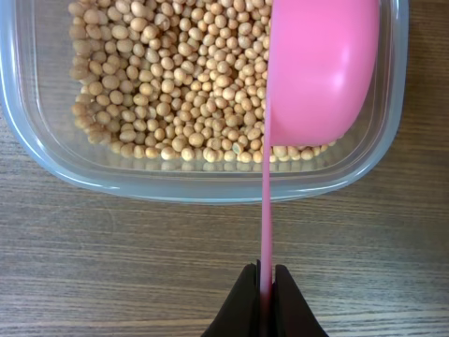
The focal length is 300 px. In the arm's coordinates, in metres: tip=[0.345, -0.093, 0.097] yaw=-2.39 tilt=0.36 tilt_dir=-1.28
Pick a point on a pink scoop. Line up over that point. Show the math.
Pink scoop: at (324, 29)
Spot straight below the gripper: (239, 203)
Offset right in the picture ≈ 0.019 m
Offset up in the picture ≈ 0.077 m
Picture right, in the arm's axes = (cos(yaw), sin(yaw)) = (cos(-2.39), sin(-2.39)) = (-0.731, -0.683)
Picture up, in the arm's axes = (-sin(yaw), cos(yaw)) = (0.683, -0.731)
Move = offset right × picture right + offset up × picture up = 0.019 × (-0.731, -0.683) + 0.077 × (0.683, -0.731) = (0.039, -0.069) m
Goal = tip + move = (0.345, -0.093) + (0.039, -0.069) = (0.384, -0.162) m
Distance to move = √(0.039² + (-0.069)²) = 0.079 m
Already lined up (within 0.02 m)? 0.079 ≥ 0.02, so no
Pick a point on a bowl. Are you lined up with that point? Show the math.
Bowl: at (31, 21)
Spot straight below the gripper: (239, 203)
Offset right in the picture ≈ -0.084 m
Offset up in the picture ≈ 0.088 m
Picture right, in the arm's axes = (cos(yaw), sin(yaw)) = (cos(-2.39), sin(-2.39)) = (-0.731, -0.683)
Picture up, in the arm's axes = (-sin(yaw), cos(yaw)) = (0.683, -0.731)
Move = offset right × picture right + offset up × picture up = -0.084 × (-0.731, -0.683) + 0.088 × (0.683, -0.731) = (0.122, -0.007) m
Goal = tip + move = (0.345, -0.093) + (0.122, -0.007) = (0.467, -0.100) m
Distance to move = √(0.122² + (-0.007)²) = 0.122 m
Lined up (within 0.02 m)? 0.122 ≥ 0.02, so no
